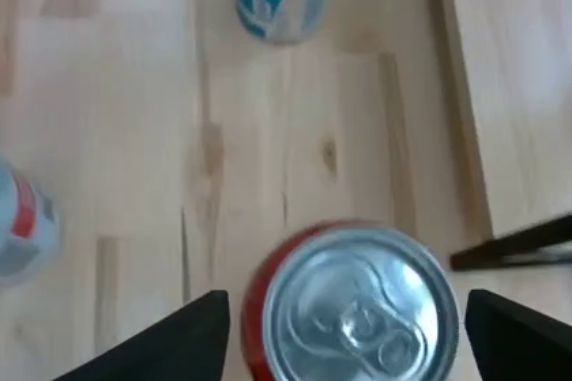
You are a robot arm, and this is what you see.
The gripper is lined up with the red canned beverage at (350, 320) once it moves 0.1 centimetres left and 0.6 centimetres down.
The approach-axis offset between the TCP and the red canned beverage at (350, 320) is 0.6 centimetres.
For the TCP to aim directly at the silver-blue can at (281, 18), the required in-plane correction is 3.0 centimetres left and 8.3 centimetres up.
